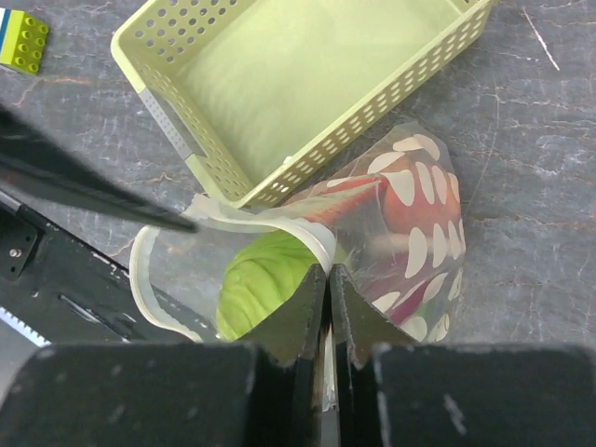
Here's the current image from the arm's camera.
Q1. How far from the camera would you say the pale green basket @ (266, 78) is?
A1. 42.0 centimetres

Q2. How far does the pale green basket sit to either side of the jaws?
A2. 6.7 centimetres to the left

